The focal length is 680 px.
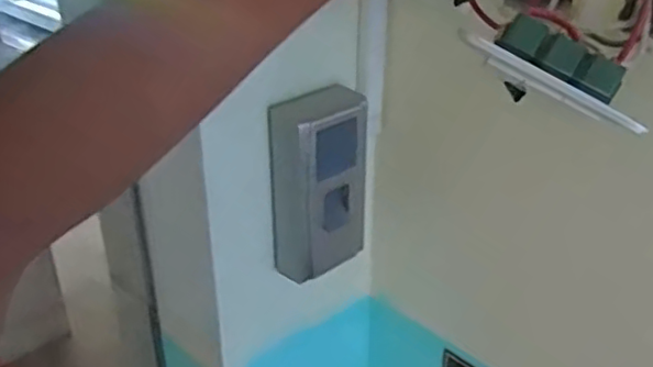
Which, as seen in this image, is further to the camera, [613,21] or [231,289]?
[231,289]

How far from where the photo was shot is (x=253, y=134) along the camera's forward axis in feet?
1.66

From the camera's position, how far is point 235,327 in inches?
22.44

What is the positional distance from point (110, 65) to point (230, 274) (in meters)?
0.30

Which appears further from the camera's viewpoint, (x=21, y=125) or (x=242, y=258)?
(x=242, y=258)

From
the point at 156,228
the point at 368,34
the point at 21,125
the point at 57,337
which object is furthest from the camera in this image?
the point at 57,337

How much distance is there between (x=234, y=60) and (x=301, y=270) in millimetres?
297

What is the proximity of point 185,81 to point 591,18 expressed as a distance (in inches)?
10.63

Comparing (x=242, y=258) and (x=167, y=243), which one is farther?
(x=167, y=243)

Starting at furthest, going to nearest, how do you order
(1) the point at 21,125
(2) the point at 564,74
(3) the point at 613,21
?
(3) the point at 613,21 → (2) the point at 564,74 → (1) the point at 21,125

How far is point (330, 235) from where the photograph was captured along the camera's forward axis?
55.5cm

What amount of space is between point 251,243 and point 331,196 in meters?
0.07

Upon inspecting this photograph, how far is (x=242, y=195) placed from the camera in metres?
0.52

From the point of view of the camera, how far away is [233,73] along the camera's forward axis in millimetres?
293

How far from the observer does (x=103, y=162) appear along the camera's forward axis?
10.92 inches

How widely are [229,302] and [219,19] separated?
0.33 m

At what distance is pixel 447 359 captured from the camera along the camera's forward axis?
645mm

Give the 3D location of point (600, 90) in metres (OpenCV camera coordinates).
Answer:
(0.148, -0.050, 0.366)

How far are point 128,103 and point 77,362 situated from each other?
84.22 inches

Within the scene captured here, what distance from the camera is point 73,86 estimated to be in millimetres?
267

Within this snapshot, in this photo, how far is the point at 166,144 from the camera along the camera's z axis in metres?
0.29

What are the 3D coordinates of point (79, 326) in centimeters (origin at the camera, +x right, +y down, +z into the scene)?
(-78.3, 45.5, 215.1)

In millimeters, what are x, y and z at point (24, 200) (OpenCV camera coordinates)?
(-118, 7, 265)
